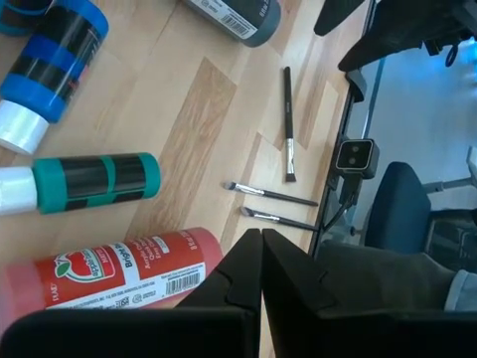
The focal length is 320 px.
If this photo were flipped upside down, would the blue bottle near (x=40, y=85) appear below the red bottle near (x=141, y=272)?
yes

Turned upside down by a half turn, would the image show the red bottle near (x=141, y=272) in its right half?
yes

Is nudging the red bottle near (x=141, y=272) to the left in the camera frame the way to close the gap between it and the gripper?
no

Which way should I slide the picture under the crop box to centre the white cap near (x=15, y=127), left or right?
right

